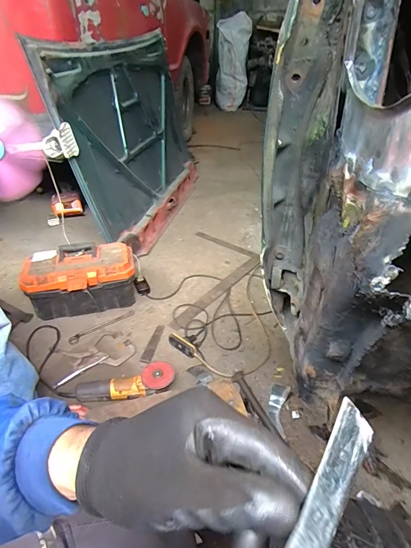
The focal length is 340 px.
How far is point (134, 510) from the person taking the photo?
0.199 meters

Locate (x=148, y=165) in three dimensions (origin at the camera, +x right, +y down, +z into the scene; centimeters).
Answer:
(-31.0, -59.4, 187.6)

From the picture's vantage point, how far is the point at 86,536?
1.585 feet

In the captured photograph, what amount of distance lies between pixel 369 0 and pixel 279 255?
34.5 cm

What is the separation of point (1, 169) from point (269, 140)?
95.7cm

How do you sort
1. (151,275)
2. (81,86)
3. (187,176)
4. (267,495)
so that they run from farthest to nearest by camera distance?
1. (187,176)
2. (151,275)
3. (81,86)
4. (267,495)

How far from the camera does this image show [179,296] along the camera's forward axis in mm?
1445

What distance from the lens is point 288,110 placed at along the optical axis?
458mm

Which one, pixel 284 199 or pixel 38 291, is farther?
pixel 38 291

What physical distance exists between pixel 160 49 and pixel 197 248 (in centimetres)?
130.1

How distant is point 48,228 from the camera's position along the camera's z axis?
6.145 ft

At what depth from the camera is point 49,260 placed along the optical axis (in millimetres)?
1244

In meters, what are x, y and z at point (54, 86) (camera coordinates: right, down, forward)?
(-0.506, -0.626, 1.148)

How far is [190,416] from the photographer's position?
221 mm

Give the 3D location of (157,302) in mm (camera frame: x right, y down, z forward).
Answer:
(-195, 118, 1407)

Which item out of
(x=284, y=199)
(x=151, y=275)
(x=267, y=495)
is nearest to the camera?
(x=267, y=495)

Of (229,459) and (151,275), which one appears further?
(151,275)

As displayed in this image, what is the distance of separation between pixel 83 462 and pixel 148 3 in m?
2.435

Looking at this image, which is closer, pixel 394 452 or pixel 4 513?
pixel 4 513

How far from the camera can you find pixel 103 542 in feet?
1.603

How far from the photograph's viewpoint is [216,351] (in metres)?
1.196

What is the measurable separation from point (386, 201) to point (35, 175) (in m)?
1.189

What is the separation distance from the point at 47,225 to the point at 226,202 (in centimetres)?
111.5
